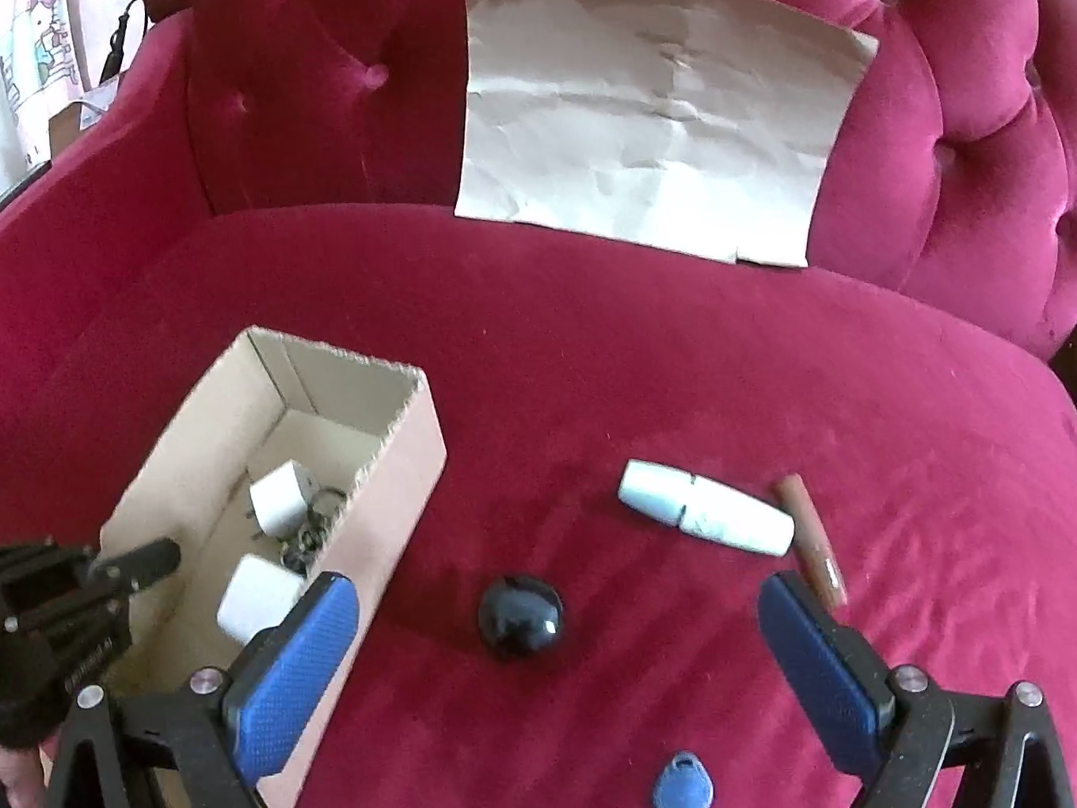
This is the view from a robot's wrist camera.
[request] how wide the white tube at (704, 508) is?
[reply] From the image, the width of the white tube at (704, 508) is estimated at 27 mm.
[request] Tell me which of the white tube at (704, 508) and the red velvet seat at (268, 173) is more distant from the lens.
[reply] As for the white tube at (704, 508) and the red velvet seat at (268, 173), the farther away is the red velvet seat.
